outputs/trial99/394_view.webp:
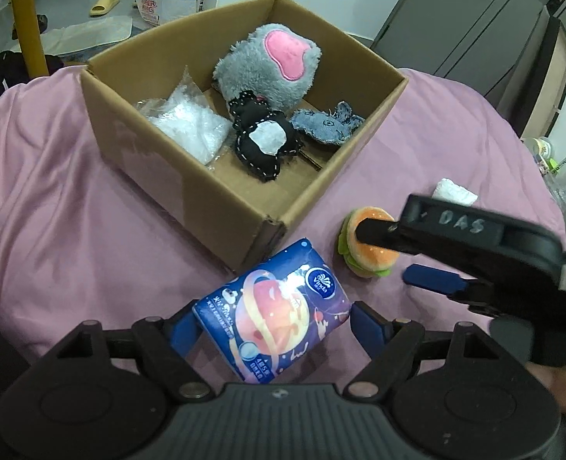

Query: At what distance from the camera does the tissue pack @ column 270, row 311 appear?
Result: 12.4 centimeters
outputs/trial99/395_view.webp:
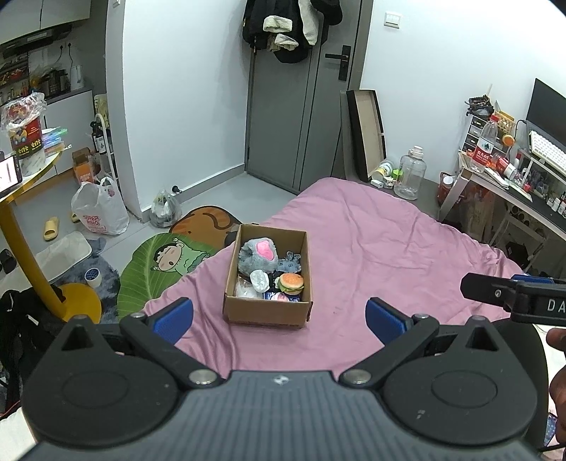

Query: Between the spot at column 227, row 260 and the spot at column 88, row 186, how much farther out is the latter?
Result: 48.7 centimeters
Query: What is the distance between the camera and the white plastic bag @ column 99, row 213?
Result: 113.8 centimeters
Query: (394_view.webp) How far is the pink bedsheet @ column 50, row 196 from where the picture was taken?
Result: 17.1 centimeters
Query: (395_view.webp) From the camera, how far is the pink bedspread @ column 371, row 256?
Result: 67.2 centimeters
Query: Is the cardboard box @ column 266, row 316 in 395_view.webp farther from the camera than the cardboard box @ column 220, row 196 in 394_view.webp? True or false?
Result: true
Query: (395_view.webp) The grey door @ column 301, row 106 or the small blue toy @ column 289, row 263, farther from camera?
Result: the grey door
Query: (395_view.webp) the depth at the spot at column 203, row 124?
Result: 146.5 centimeters
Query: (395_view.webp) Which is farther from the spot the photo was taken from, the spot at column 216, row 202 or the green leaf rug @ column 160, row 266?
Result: the spot at column 216, row 202
